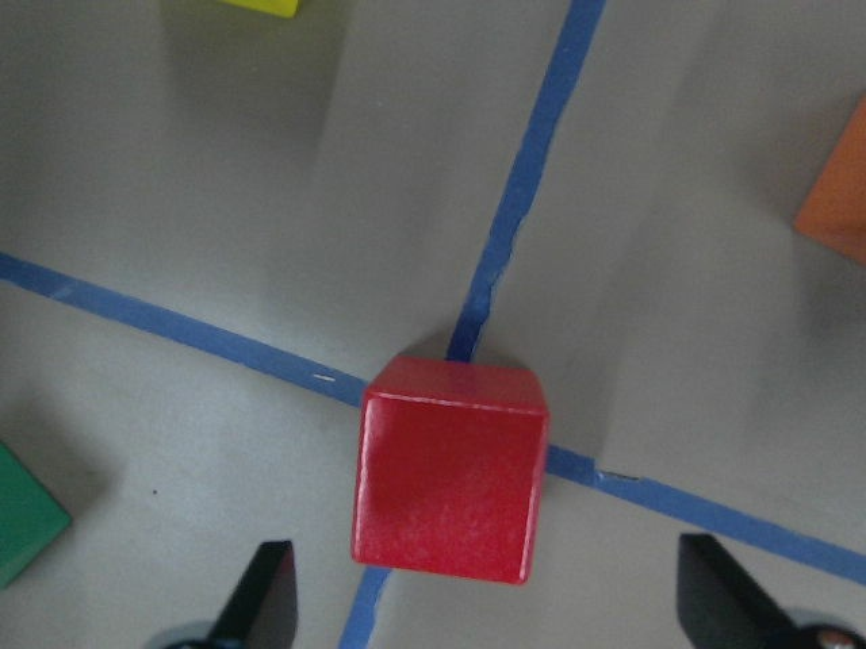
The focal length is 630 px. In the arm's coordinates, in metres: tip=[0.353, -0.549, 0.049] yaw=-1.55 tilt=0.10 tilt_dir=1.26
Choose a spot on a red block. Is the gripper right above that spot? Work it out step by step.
Red block: at (452, 452)
Going straight down, the gripper lands at: (482, 542)
Gap right in the picture: about -0.007 m
Gap up in the picture: about 0.024 m
Picture right, in the arm's axes = (cos(yaw), sin(yaw)) = (cos(-1.55), sin(-1.55)) = (0.021, -1.000)
Picture up, in the arm's axes = (-sin(yaw), cos(yaw)) = (1.000, 0.021)
Move = gap right * picture right + gap up * picture up = -0.007 * (0.021, -1.000) + 0.024 * (1.000, 0.021) = (0.024, 0.008) m
New position = tip + move = (0.353, -0.549) + (0.024, 0.008) = (0.377, -0.541) m
Distance to move = sqrt(0.024^2 + 0.008^2) = 0.025 m
Lined up (within 0.02 m)? 0.025 >= 0.02, so no
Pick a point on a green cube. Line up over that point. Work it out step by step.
Green cube: at (34, 519)
Going straight down, the gripper lands at: (482, 542)
Gap right in the picture: about -0.157 m
Gap up in the picture: about -0.013 m (measured parallel to the ground, though from here the point appears above the landing spot)
Picture right, in the arm's axes = (cos(yaw), sin(yaw)) = (cos(-1.55), sin(-1.55)) = (0.021, -1.000)
Picture up, in the arm's axes = (-sin(yaw), cos(yaw)) = (1.000, 0.021)
Move = gap right * picture right + gap up * picture up = -0.157 * (0.021, -1.000) + (-0.013) * (1.000, 0.021) = (-0.016, 0.157) m
New position = tip + move = (0.353, -0.549) + (-0.016, 0.157) = (0.337, -0.392) m
Distance to move = sqrt((-0.016)^2 + 0.157^2) = 0.158 m
Lined up to begin with (within 0.02 m)? 0.158 >= 0.02, so no
